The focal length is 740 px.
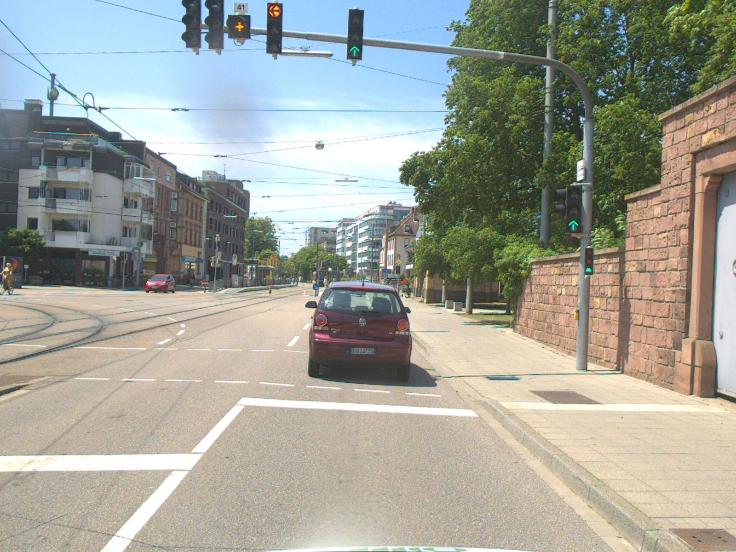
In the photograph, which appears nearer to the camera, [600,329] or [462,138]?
[600,329]

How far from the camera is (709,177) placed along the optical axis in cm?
1014

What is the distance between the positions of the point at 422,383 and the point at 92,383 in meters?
4.83

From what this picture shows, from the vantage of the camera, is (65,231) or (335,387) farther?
(65,231)

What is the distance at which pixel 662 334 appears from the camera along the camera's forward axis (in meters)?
11.2

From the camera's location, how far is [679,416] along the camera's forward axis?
836 centimetres

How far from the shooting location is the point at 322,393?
387 inches

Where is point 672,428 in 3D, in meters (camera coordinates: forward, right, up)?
(7.48, 3.07, -1.47)

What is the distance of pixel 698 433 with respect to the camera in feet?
24.0

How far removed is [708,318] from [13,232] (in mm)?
64187

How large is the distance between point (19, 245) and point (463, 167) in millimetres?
51528

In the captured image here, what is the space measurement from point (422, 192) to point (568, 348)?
11.7m

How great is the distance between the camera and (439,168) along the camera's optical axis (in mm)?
24719

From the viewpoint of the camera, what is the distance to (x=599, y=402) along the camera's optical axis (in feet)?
30.6

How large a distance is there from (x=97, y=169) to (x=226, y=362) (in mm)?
61074

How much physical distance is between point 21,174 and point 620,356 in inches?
2642

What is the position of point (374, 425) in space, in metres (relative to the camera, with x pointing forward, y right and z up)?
(7.89, 0.07, -1.51)

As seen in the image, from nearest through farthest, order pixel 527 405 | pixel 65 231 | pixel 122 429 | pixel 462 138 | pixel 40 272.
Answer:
pixel 122 429, pixel 527 405, pixel 462 138, pixel 40 272, pixel 65 231

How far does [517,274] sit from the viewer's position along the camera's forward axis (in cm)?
2079

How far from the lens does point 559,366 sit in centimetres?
1369

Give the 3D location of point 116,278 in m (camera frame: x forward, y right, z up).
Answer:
(70.88, -24.02, -0.26)

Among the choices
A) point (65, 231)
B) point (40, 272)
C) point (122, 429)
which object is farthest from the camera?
point (65, 231)
